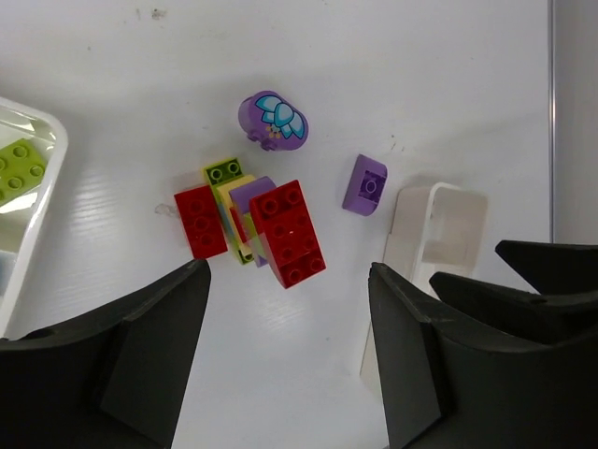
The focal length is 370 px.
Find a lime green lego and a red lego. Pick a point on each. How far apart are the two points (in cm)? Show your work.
Lime green lego: at (21, 163), depth: about 26.7 cm
Red lego: at (196, 203), depth: about 32.5 cm
Difference in the image plane: about 11.6 cm
Depth difference = 32.5 - 26.7 = 5.8 cm
Distance = sqrt(difference in the image plane^2 + depth difference^2) = sqrt(11.6^2 + 5.8^2) = 13.0 cm
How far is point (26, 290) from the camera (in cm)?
29.6
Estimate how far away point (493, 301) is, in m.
0.222
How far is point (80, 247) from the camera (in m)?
0.308
